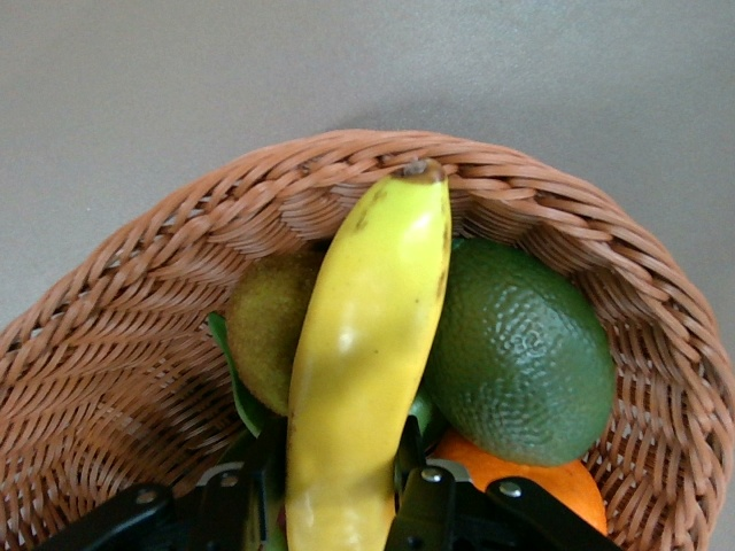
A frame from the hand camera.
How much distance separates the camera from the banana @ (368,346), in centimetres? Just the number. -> 11.8
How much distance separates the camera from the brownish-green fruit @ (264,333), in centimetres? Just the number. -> 14.8
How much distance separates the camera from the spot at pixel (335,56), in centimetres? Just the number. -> 17.9
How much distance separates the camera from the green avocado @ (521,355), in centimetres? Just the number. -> 13.8
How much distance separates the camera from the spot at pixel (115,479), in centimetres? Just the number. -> 20.3
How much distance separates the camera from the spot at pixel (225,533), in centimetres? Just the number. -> 8.8
